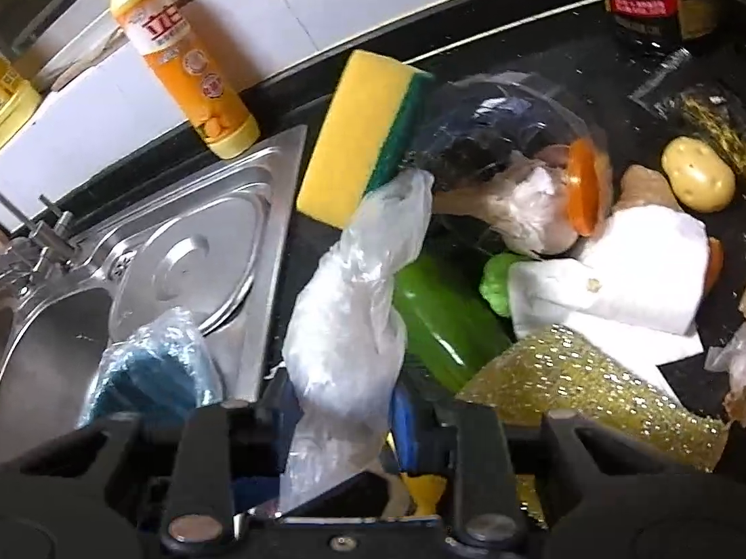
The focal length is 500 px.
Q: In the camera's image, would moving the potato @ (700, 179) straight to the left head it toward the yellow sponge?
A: Yes.
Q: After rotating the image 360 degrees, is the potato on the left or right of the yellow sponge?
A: Right.
